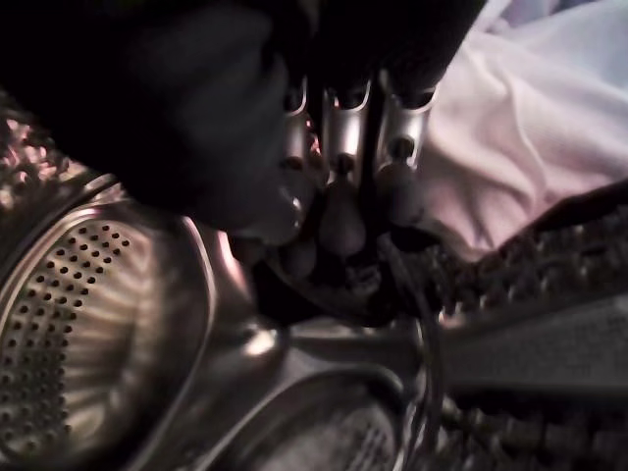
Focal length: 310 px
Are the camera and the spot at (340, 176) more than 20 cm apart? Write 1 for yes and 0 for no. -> 0
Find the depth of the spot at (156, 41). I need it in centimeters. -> The depth is 4.3 cm.
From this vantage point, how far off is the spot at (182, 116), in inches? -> 2.1 in or so.
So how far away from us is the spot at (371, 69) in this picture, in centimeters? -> I'd estimate 7.1 cm.
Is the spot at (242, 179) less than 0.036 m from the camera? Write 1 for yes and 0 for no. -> 0
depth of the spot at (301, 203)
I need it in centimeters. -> Its depth is about 9.5 cm.
